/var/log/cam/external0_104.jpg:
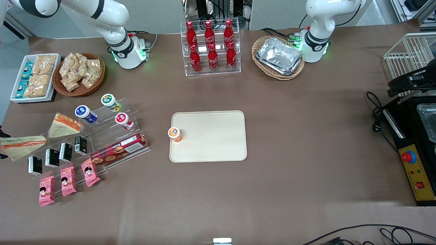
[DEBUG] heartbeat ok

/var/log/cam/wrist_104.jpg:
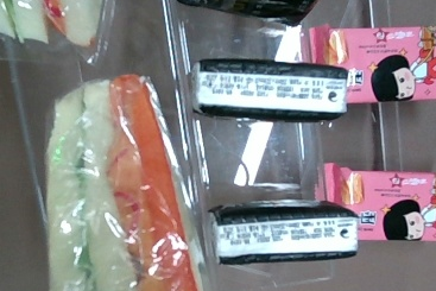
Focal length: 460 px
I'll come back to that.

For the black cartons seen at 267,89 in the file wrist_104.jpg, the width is 28 millimeters.
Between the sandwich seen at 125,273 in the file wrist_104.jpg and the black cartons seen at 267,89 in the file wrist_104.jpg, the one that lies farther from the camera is the black cartons.
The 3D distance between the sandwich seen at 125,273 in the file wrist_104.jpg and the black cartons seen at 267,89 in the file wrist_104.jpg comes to 119 millimeters.
